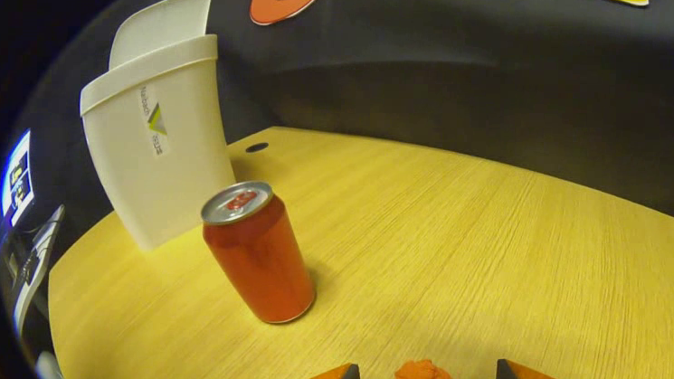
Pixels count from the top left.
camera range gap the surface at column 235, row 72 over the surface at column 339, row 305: 0.408 metres.
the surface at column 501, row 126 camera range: 0.386 metres.
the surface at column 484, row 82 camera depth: 0.363 metres.
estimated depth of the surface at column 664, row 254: 0.169 metres.
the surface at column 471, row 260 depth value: 0.241 metres.
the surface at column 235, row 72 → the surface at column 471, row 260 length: 0.688 metres.
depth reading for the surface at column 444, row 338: 0.173 metres.
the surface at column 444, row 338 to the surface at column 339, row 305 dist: 0.092 metres.
